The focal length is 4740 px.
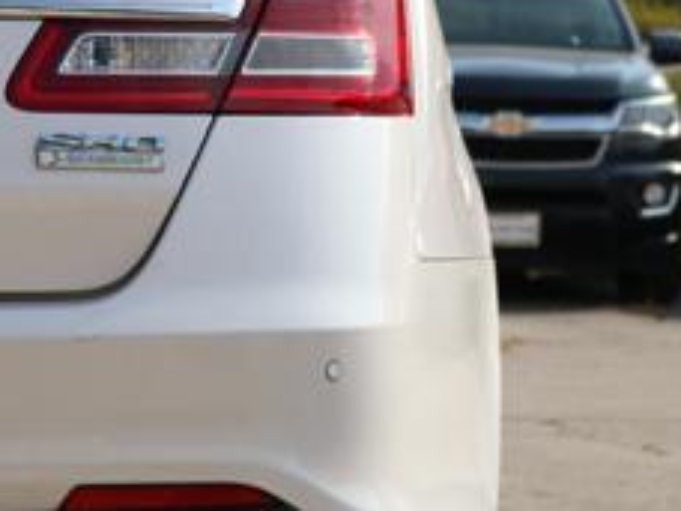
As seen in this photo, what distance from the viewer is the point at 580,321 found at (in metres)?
20.7

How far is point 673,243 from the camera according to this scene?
22.1m

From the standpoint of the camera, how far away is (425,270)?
214 inches

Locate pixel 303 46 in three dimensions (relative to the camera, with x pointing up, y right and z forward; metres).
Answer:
(0.23, -0.04, 5.30)

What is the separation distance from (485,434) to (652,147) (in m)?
16.6

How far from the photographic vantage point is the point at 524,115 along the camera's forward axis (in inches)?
864

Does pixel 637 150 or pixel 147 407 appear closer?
pixel 147 407

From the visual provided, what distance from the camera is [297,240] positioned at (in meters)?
5.19

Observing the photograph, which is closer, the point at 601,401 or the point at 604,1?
the point at 601,401

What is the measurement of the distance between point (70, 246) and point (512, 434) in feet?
30.2

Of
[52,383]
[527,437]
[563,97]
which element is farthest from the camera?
[563,97]

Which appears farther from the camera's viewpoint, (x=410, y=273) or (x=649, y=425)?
(x=649, y=425)

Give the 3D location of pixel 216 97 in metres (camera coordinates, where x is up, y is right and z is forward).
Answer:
(0.17, -0.14, 5.21)

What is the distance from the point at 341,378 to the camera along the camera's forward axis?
204 inches

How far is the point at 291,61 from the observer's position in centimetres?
528

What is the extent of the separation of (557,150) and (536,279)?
9.23ft

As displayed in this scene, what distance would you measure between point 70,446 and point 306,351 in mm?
280

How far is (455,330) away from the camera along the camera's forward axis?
5.54 m

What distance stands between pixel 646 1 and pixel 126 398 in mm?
70234

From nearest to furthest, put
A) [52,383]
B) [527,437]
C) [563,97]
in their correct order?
[52,383] → [527,437] → [563,97]

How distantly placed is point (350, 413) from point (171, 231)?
11.1 inches

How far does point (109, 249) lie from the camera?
514 centimetres

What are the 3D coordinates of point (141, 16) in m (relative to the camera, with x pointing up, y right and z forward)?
(0.26, -0.22, 5.19)
